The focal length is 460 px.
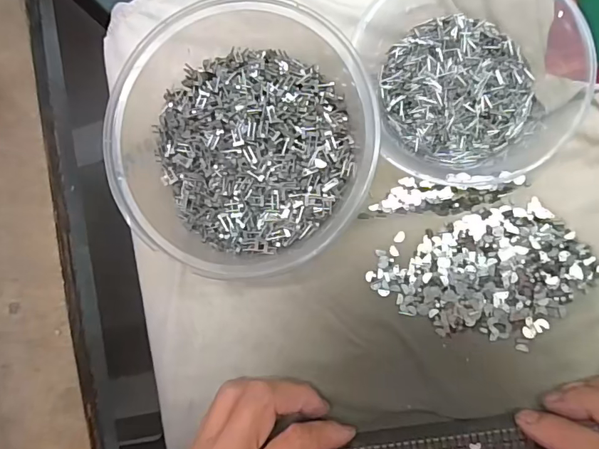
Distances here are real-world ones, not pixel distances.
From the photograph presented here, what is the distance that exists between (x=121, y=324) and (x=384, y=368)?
8.15 inches

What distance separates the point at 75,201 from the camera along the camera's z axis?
13.58 inches

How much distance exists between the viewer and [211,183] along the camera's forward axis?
0.247 meters

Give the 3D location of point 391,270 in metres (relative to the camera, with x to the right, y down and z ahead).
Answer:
(0.055, 0.026, 0.277)

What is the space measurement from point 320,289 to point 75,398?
0.515 ft

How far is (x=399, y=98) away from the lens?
0.898 ft

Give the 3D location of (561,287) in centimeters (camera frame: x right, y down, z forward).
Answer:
(14.5, 3.4, 26.0)

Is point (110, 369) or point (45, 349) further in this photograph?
point (110, 369)

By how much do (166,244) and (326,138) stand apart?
0.329ft

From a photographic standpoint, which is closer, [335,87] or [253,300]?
[335,87]

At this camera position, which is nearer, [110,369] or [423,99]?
[423,99]

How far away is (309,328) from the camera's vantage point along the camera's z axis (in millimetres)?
282

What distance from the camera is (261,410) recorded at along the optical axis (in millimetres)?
245

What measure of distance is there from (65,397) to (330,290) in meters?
0.168

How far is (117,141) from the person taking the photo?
239mm

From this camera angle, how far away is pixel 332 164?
0.805 feet

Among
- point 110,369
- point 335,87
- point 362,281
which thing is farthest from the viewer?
point 110,369

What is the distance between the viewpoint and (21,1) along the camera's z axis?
293mm

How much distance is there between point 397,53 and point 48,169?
230 mm

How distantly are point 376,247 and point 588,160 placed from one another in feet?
0.426

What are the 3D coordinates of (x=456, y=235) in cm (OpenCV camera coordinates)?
(9.2, 0.6, 27.1)

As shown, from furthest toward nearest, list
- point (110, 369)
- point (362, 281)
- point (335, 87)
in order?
point (110, 369)
point (362, 281)
point (335, 87)

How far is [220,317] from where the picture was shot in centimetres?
29.1
